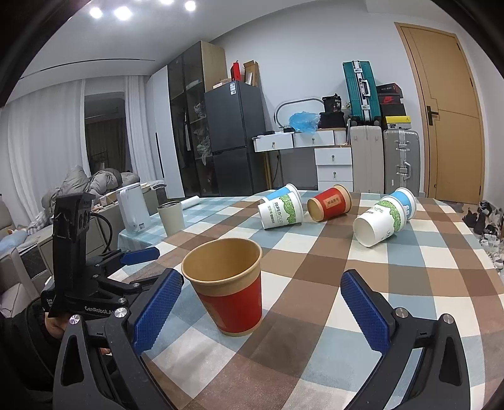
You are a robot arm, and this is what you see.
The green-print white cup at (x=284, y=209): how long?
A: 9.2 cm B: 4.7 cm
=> A
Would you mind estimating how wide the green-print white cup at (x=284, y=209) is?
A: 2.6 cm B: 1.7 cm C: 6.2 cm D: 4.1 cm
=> C
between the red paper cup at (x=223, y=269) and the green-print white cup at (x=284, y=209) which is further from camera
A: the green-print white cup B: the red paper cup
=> A
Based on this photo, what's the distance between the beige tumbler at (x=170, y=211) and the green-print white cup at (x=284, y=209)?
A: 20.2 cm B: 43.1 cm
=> B
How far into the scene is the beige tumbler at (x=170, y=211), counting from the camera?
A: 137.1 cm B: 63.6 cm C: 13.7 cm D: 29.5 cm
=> B
